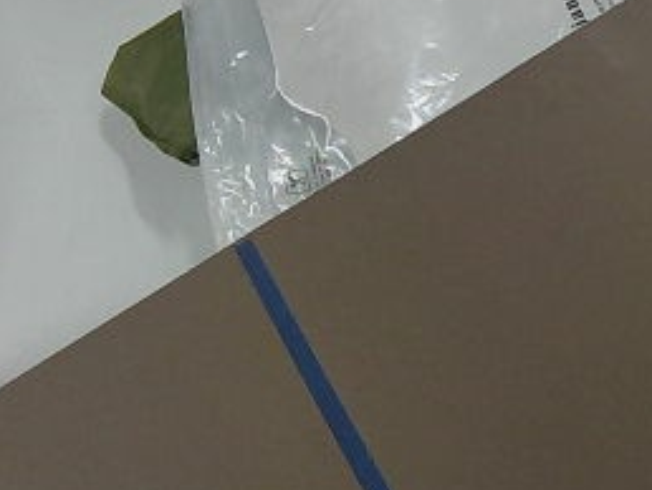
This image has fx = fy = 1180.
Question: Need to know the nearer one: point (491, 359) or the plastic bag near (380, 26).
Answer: point (491, 359)

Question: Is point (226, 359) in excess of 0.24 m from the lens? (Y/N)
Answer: Y

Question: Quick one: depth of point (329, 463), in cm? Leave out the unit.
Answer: 53

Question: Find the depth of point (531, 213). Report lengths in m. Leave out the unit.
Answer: 0.56

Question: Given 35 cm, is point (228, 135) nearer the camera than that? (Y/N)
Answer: N

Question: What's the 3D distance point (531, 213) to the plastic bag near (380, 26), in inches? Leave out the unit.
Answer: 10

